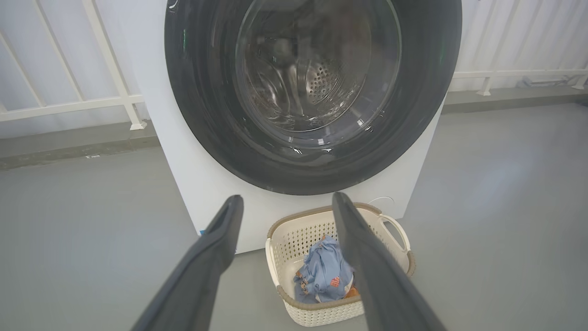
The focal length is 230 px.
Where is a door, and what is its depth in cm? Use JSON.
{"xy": [201, 119], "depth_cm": 35.2}
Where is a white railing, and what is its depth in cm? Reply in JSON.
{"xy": [69, 105], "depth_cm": 100.9}
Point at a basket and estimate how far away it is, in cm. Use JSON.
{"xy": [322, 314], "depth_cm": 40.5}
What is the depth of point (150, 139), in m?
1.064
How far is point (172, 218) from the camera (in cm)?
71.9
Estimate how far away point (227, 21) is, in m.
0.311
